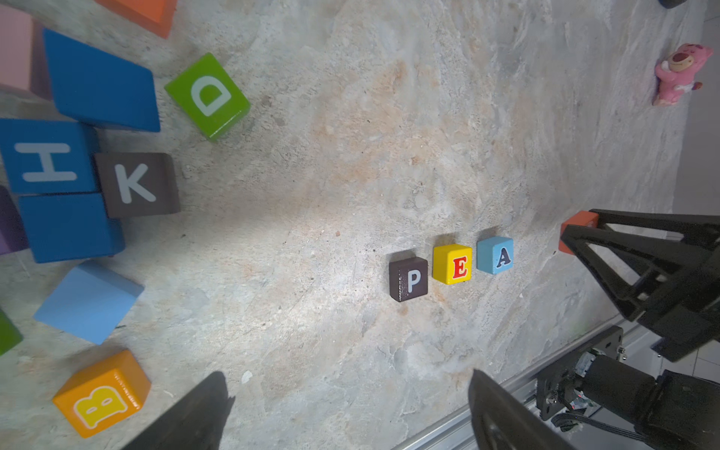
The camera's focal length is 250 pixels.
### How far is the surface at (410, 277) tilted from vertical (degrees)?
86

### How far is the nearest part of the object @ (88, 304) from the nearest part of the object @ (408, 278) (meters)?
0.16

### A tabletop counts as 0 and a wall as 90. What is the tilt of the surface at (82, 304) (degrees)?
0

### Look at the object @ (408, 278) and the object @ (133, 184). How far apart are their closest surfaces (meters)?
0.15

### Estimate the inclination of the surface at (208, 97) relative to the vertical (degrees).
88

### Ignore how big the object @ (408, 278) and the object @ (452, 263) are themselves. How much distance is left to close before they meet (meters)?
0.02

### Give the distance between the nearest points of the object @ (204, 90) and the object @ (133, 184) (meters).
0.02

